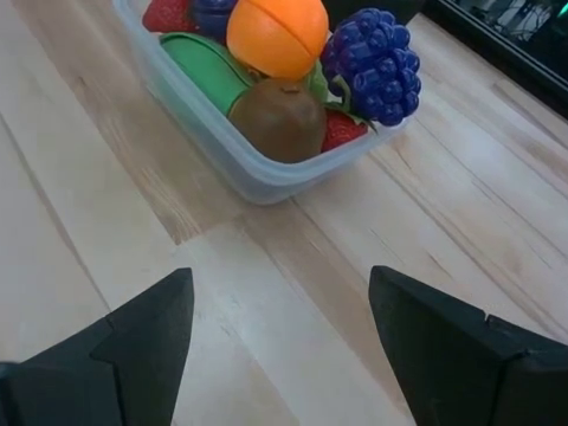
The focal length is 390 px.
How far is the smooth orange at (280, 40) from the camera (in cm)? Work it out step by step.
Physical size ~ 5.0 cm
Edges: (227, 40), (324, 40)
Apparent size = 324 - 227 = 97 px
Distance = focal length * physical size / apparent size = 390 * 5.0 / 97 = 20.1 cm
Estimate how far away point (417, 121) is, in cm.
31.9
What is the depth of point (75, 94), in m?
0.249
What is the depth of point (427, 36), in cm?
41.4
